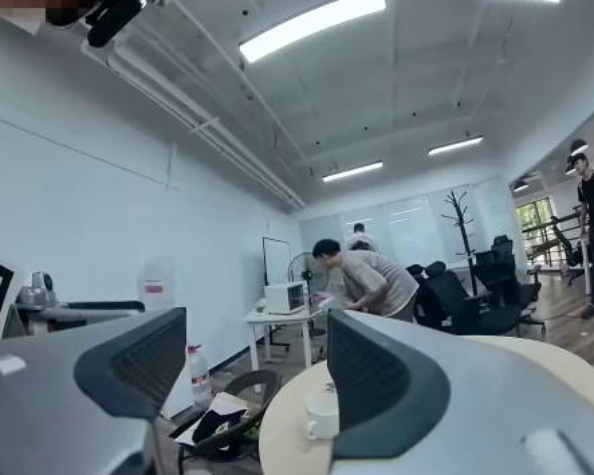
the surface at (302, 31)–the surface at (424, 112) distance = 3.65 m.
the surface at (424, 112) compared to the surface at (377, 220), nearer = The surface at (424, 112).
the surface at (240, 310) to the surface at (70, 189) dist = 2.49 m.
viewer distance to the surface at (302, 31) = 1.07 m.
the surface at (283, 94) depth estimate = 2.68 m.
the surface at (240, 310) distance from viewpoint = 2.78 m.
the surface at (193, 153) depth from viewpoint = 2.26 m.
